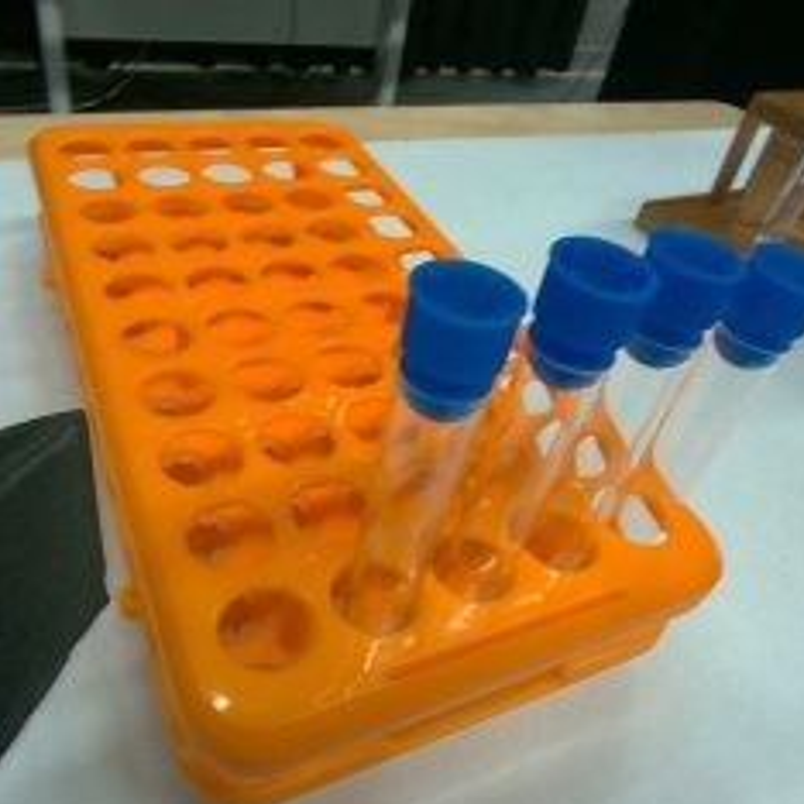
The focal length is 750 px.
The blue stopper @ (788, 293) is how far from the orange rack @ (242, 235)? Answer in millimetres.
167 mm
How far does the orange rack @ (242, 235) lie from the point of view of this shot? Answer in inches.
9.5 in
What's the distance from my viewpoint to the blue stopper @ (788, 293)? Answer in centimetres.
12.8 cm
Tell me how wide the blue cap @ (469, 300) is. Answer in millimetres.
15 mm
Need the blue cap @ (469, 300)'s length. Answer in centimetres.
2.3 cm
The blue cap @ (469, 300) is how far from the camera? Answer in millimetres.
104 mm
